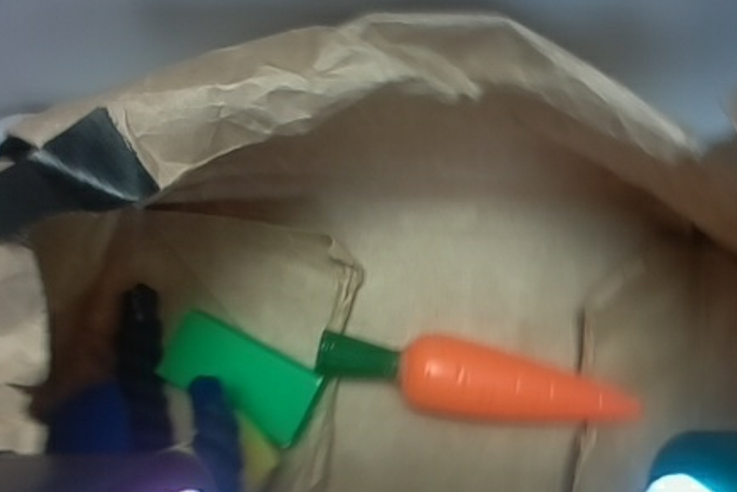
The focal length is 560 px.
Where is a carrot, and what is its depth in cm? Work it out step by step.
Pixel: (447, 374)
Opposite edges: (320, 354), (639, 407)
Size in pixels = √((639 - 320)² + (407 - 354)²) = 323 px
Actual size ≈ 12.4 cm
Distance from the camera = focal length · actual size / size in pixels = 560 · 12.4 / 323 = 21.5 cm
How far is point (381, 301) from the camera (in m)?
0.23
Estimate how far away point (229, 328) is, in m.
0.21
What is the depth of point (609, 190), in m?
0.22
